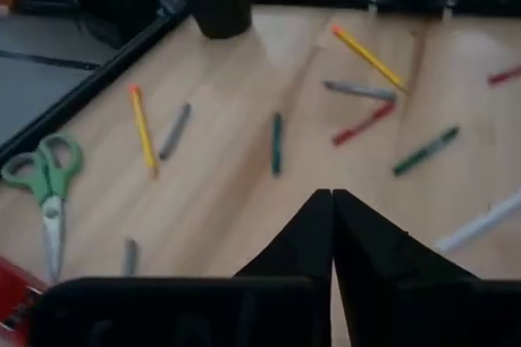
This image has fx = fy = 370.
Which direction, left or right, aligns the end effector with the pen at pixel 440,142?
Right for the pen at pixel 440,142.
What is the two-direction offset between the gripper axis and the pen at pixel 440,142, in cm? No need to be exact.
The sideways and vertical offset from the gripper's axis to the pen at pixel 440,142 is 12 centimetres right and 6 centimetres down.
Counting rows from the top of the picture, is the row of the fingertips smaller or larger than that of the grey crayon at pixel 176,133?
The row number is larger for the fingertips.
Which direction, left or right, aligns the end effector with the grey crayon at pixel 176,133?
Left for the grey crayon at pixel 176,133.
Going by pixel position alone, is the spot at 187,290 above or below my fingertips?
In the picture, the spot at 187,290 is below the fingertips.
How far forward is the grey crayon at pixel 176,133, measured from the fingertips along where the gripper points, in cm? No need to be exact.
The grey crayon at pixel 176,133: 29 centimetres.
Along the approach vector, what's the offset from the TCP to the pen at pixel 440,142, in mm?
Looks like 241 millimetres.
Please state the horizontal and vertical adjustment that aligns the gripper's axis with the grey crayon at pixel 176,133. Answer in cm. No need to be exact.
Move the gripper 15 centimetres left and 7 centimetres down.
